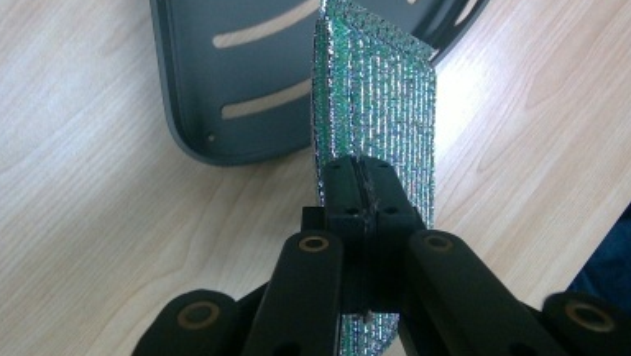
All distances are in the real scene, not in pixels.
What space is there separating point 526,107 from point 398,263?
0.225 m

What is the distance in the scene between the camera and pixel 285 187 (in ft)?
0.732

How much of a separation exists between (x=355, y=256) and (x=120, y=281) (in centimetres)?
18.1

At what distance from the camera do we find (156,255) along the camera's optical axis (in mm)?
212

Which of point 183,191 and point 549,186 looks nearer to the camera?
point 183,191

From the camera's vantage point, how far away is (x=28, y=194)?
0.196 m

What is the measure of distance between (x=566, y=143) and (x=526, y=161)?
0.036m

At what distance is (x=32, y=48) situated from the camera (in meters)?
0.190

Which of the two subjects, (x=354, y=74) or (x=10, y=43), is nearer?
(x=354, y=74)

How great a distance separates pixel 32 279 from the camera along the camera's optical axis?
0.659 ft

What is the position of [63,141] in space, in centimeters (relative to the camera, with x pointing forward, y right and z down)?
(19.7, -13.8, -2.0)

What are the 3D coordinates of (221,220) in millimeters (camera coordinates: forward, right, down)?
(217, -57, 26)

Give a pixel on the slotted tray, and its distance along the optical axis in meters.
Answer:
(221,69), 0.208 meters

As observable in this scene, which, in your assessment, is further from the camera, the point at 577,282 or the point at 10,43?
the point at 577,282

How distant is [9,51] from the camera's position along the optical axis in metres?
0.188

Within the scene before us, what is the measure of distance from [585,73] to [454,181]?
13.2 centimetres

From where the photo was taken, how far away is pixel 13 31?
0.188 meters

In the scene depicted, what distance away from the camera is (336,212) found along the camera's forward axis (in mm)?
83
